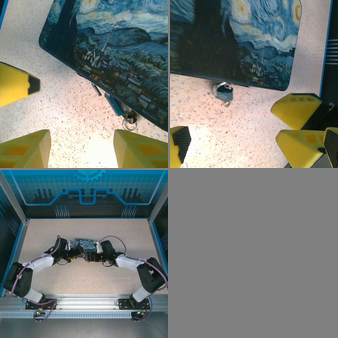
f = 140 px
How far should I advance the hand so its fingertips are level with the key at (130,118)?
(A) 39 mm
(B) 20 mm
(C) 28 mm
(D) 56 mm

(D)

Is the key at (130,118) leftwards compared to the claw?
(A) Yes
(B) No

(B)

